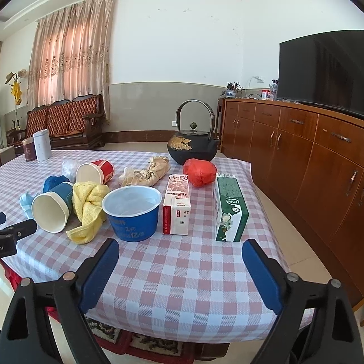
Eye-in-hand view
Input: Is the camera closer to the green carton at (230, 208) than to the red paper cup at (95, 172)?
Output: yes
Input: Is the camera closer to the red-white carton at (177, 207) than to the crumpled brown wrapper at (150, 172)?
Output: yes
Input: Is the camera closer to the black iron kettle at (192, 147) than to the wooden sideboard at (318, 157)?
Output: yes
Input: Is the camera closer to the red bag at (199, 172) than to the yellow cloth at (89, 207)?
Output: no
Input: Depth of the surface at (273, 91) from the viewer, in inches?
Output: The surface at (273, 91) sits 57.1 inches from the camera.
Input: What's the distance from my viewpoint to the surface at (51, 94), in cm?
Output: From the lens, the surface at (51, 94) is about 202.4 centimetres away.
